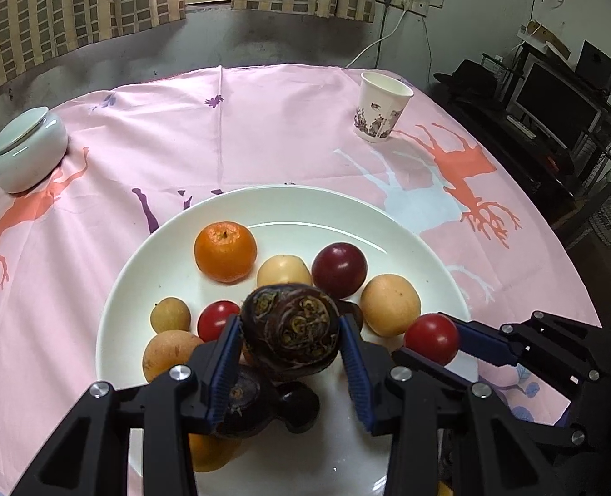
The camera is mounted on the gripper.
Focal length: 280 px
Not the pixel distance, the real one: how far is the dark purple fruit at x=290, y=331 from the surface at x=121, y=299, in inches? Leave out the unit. 5.0
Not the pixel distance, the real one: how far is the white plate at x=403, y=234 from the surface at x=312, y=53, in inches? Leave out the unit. 37.7
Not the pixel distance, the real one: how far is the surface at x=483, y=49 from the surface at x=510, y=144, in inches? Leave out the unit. 24.0
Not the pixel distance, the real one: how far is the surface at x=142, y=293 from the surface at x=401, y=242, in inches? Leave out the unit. 7.9
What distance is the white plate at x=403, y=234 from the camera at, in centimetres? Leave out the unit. 21.8
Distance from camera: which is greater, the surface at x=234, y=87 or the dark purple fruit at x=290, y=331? surface at x=234, y=87
